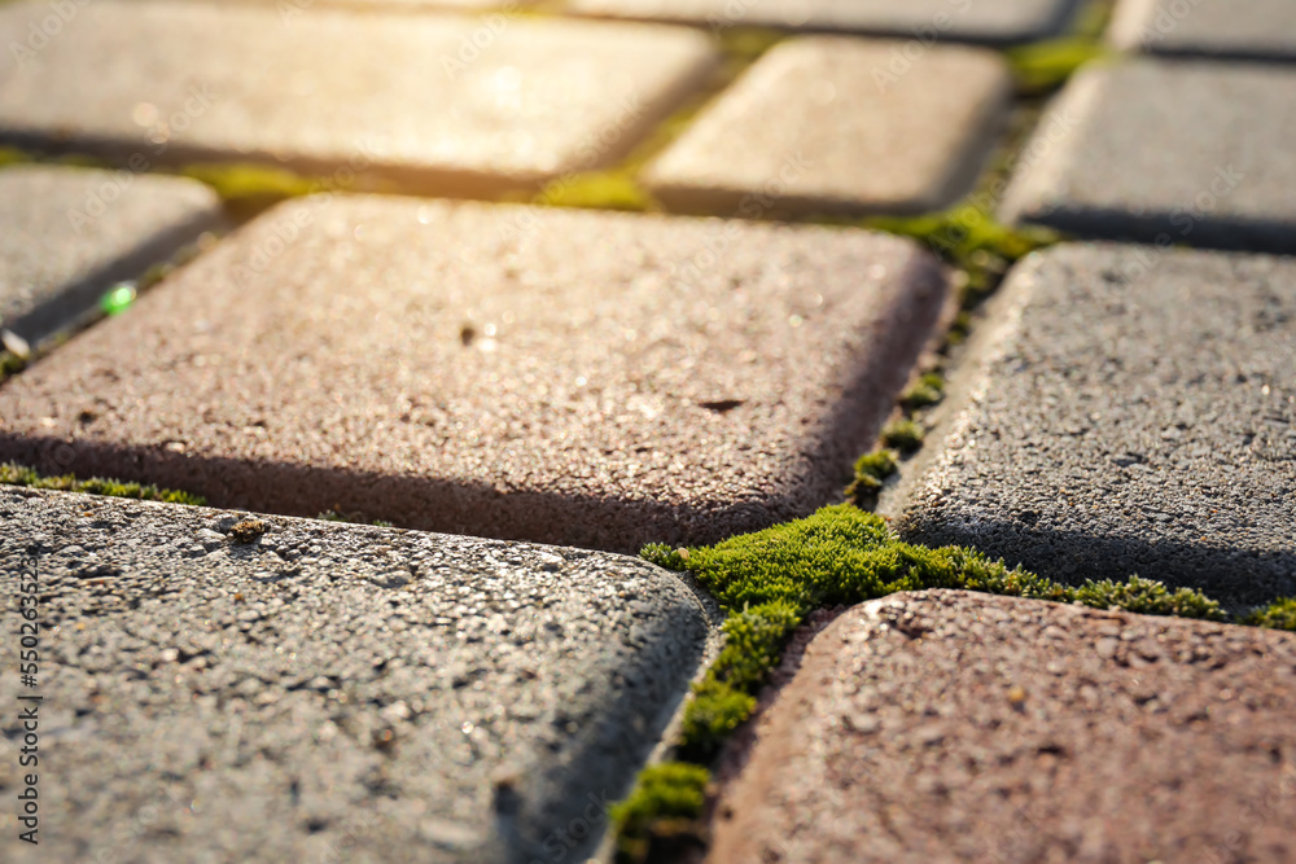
The distance between the lens and the paving stone at (x=840, y=132) is 0.546 m.
